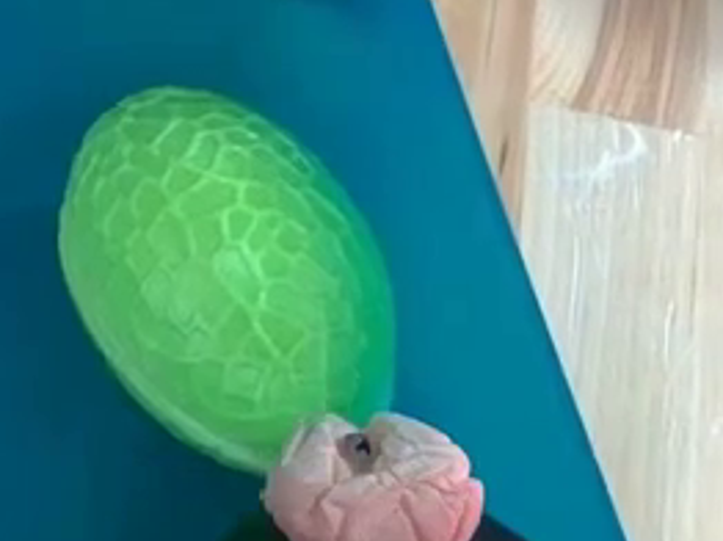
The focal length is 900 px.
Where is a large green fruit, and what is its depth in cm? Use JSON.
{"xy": [224, 266], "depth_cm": 13.4}
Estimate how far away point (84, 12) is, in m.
0.14
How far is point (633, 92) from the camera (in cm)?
20.9
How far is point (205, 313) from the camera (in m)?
0.14
